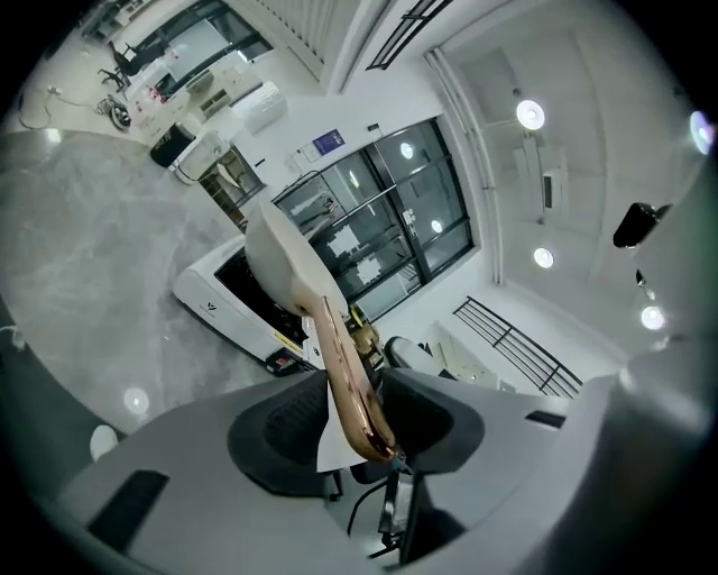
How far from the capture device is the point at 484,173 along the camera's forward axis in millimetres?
2714

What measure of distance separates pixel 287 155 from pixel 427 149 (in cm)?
280.6

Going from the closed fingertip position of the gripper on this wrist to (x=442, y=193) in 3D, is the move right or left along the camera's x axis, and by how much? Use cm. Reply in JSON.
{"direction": "right", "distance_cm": 201.1}

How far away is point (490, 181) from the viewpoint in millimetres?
2700

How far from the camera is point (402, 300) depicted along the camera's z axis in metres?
4.189

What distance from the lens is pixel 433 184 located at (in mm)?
3185

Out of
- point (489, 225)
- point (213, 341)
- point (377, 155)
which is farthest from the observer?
point (489, 225)

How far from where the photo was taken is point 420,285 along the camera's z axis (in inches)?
166.09

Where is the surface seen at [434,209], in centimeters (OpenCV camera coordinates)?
(183.5, -180.5, 345.4)

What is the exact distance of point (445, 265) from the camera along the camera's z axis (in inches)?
164.14

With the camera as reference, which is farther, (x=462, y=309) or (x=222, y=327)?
(x=462, y=309)

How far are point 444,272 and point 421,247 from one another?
3.472 feet

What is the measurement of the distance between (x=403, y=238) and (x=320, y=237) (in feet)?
5.719

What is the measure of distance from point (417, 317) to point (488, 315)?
1938 mm

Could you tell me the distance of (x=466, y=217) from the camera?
12.157 ft

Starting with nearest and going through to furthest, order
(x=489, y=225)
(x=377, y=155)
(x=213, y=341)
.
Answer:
(x=213, y=341) → (x=377, y=155) → (x=489, y=225)

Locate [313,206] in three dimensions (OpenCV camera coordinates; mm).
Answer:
(-662, -1342, 2562)

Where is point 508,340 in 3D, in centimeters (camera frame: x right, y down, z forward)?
(356.2, 121.2, 301.9)

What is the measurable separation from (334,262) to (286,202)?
4.645 feet

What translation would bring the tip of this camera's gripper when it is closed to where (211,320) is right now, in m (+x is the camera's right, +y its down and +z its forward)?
(-0.221, -0.005, 0.097)

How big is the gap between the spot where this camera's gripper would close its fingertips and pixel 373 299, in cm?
389.7

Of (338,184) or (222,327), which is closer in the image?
(222,327)

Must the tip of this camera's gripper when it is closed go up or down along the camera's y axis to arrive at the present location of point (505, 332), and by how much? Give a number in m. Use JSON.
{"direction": "down", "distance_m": 1.012}

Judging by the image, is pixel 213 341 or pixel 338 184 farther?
pixel 338 184

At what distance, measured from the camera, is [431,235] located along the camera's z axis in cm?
371.6

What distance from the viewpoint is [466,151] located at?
2655mm

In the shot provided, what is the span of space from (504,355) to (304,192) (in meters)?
5.200
